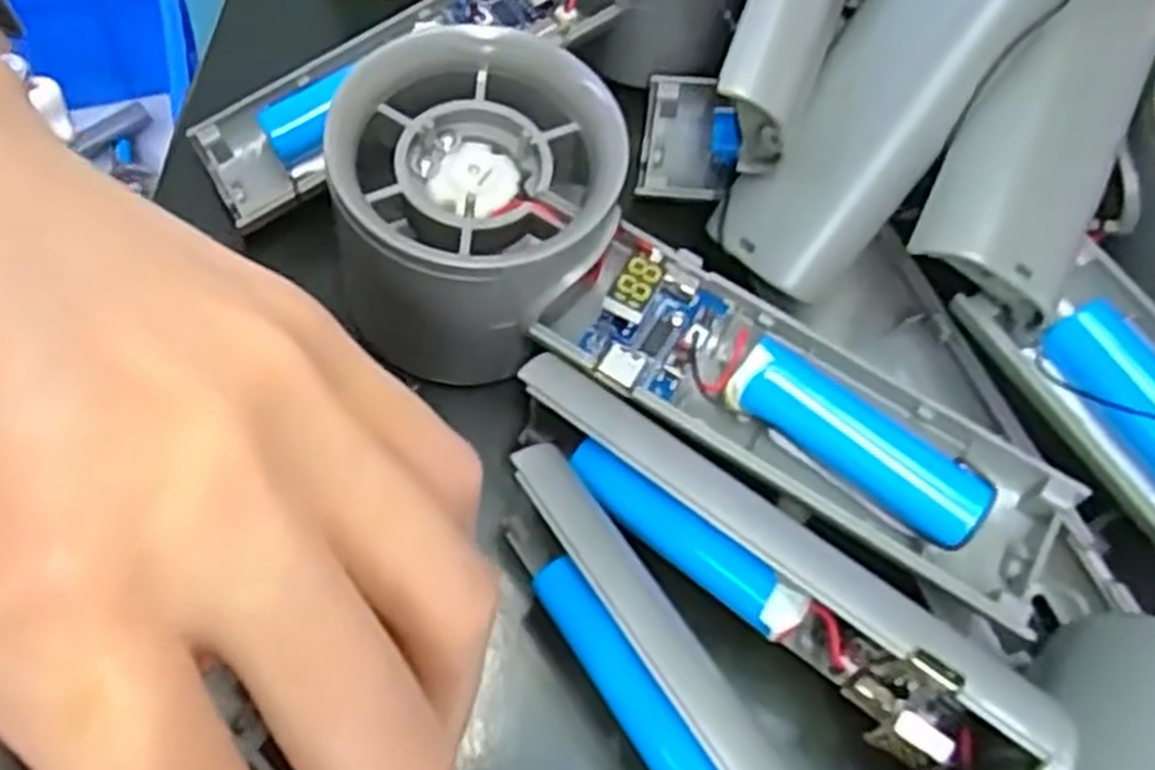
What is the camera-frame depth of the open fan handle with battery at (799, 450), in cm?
18.0
